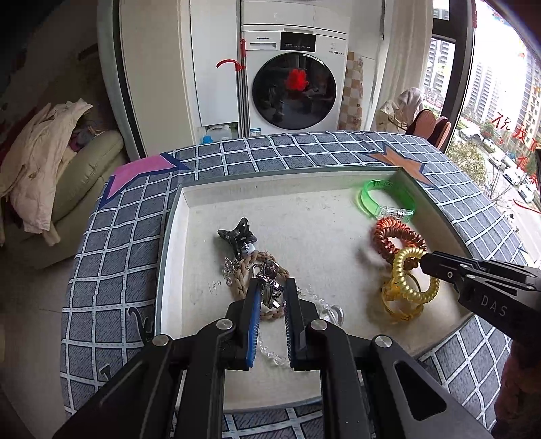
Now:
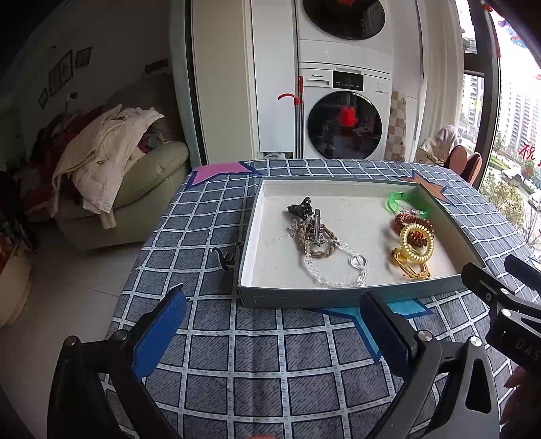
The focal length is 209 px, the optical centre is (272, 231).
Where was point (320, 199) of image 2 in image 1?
[266, 203]
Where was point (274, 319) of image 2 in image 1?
[223, 417]
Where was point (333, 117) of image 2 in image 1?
[280, 81]
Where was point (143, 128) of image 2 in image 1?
[71, 124]
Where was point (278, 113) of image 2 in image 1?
[218, 82]
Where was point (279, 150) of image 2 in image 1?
[221, 122]
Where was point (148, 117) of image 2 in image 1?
[76, 110]
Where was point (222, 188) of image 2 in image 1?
[139, 199]
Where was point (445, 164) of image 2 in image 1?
[410, 128]
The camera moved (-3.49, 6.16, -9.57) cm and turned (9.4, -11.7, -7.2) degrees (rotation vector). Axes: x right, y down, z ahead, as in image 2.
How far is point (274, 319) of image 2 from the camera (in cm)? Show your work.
Same point in image 1: (223, 417)
Lens distortion: too large to triangulate
Depth ≈ 18.0 cm
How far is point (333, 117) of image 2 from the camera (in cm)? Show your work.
Same point in image 1: (280, 81)
Lens distortion: too large to triangulate
Depth ≈ 111.0 cm
